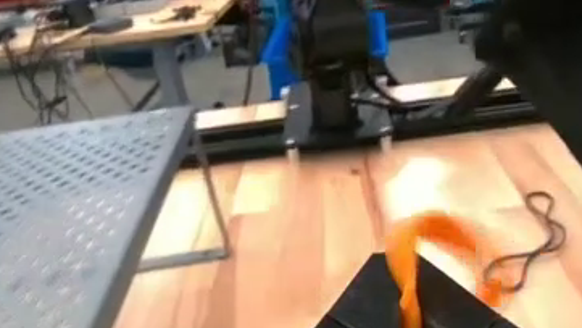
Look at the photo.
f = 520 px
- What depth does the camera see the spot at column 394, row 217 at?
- About 46.9 cm.
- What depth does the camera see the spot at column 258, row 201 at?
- About 53.8 cm.
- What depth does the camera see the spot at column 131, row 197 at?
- About 29.3 cm.
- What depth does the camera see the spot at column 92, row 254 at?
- About 24.8 cm.
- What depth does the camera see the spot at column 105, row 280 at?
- About 22.8 cm.
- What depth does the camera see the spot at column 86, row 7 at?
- About 198.5 cm.
